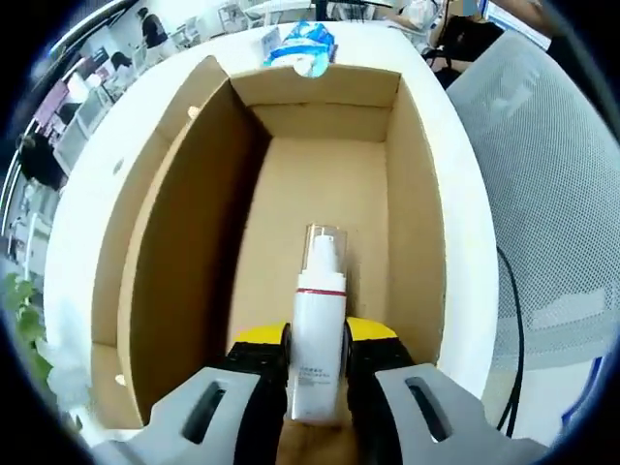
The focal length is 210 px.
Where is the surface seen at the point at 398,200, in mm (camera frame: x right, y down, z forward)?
(62, -23, 148)

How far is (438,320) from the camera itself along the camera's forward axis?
69 mm

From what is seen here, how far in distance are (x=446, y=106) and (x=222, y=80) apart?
32.2cm

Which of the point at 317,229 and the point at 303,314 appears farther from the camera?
the point at 317,229

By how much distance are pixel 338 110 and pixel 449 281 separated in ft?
0.626

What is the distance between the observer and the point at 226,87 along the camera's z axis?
0.442ft

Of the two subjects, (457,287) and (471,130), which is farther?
(471,130)

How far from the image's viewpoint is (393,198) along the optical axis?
16.3 centimetres

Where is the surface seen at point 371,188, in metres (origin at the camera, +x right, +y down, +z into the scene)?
(0.052, -0.040, 0.188)

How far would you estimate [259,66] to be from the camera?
0.296m

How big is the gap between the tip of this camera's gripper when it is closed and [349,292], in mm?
44

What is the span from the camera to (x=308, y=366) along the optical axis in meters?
0.087

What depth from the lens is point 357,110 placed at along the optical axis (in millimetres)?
168

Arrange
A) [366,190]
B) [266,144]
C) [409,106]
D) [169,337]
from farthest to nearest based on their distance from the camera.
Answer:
1. [266,144]
2. [366,190]
3. [409,106]
4. [169,337]

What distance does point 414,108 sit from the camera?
108 mm

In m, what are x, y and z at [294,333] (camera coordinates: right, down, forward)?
(-0.013, 0.056, 0.099)

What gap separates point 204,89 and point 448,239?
287 millimetres

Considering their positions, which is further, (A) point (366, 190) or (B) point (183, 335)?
(A) point (366, 190)

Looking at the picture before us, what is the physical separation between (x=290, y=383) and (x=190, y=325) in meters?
0.085

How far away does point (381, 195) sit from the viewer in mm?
185

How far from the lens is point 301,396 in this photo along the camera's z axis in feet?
0.262

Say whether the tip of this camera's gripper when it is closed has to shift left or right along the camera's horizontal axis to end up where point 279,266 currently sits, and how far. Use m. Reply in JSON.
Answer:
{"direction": "left", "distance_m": 0.029}

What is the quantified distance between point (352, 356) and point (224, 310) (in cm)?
12.5

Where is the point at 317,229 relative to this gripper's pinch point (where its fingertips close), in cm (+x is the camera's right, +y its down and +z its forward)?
(0.2, -5.1, 0.3)

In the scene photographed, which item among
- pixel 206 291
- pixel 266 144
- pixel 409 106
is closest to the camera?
pixel 409 106

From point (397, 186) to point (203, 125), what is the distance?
0.520 ft

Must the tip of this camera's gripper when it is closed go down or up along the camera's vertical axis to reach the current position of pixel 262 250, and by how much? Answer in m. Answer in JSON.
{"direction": "up", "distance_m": 0.033}
